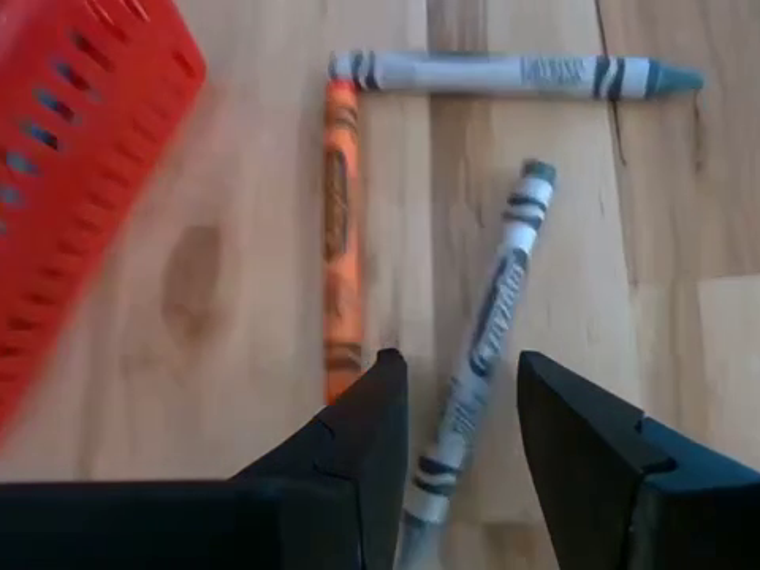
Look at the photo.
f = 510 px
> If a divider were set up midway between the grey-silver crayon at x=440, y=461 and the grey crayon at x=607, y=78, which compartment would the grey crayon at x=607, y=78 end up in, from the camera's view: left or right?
right
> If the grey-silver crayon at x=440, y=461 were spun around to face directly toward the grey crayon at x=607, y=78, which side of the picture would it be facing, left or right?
right
